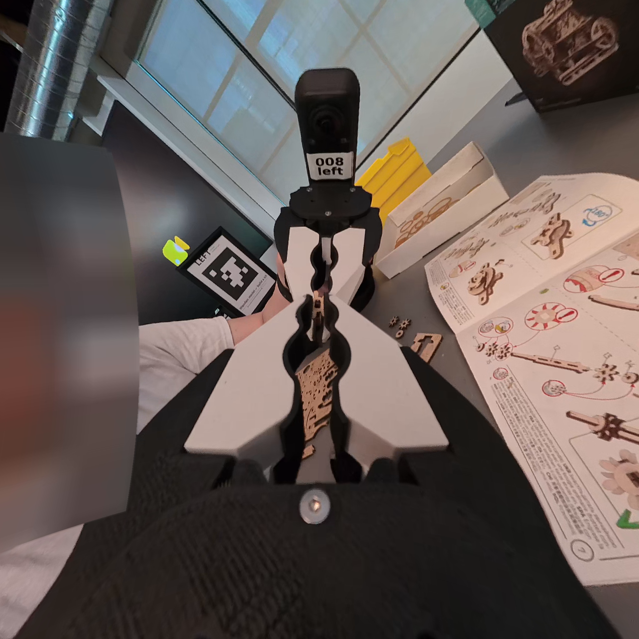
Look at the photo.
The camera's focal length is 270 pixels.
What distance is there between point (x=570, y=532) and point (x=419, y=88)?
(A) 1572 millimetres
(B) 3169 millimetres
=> (B) 3169 millimetres
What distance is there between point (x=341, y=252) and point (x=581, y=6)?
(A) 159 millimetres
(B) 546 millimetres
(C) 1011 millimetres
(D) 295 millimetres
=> (D) 295 millimetres
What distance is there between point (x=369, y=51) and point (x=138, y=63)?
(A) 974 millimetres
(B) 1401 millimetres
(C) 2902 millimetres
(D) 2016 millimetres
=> (D) 2016 millimetres
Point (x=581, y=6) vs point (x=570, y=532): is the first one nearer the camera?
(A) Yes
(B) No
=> (B) No
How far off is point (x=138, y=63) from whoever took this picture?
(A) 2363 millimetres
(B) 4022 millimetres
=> (A) 2363 millimetres
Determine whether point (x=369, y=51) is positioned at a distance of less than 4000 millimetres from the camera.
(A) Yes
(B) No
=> (A) Yes
